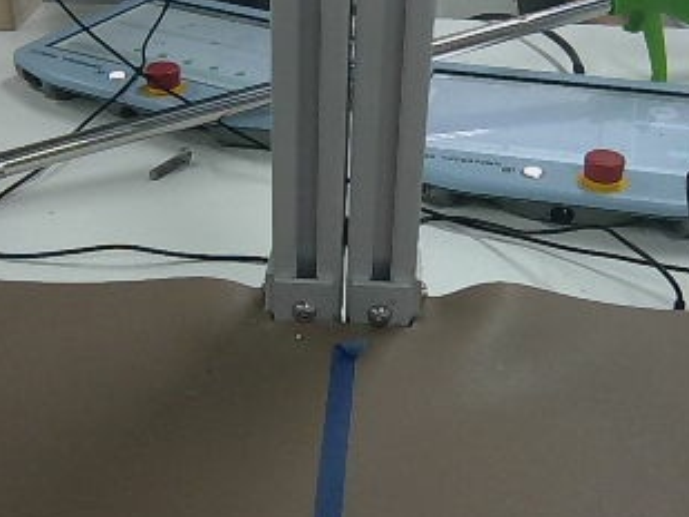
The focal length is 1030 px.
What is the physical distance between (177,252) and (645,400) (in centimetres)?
38.2

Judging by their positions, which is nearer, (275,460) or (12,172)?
(275,460)

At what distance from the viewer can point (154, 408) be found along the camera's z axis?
1.368ft

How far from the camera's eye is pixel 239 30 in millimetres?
1001

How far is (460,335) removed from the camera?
45.7 centimetres

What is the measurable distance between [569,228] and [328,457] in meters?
0.405

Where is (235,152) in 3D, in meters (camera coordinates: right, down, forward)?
(-0.089, -0.086, 0.844)

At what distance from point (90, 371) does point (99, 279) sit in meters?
0.263

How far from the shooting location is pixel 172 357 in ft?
1.457

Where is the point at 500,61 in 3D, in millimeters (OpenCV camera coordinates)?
(151, -191, 992)

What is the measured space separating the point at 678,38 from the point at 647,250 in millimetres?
459

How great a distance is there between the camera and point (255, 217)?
2.489ft

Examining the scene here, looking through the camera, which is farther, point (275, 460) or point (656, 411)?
point (656, 411)

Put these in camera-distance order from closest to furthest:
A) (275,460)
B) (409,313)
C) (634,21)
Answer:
(275,460), (409,313), (634,21)

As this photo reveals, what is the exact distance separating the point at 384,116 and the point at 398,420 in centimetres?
12.1

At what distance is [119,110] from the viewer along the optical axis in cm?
88.1

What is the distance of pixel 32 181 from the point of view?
0.796m

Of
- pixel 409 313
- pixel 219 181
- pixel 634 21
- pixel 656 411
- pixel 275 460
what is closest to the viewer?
pixel 275 460

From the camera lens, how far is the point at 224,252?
2.361 ft

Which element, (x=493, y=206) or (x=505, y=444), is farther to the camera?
(x=493, y=206)

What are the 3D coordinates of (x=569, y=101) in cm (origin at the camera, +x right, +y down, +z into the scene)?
(19.4, -13.5, 87.9)

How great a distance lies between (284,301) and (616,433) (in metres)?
0.150

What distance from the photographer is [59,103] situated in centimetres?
91.5
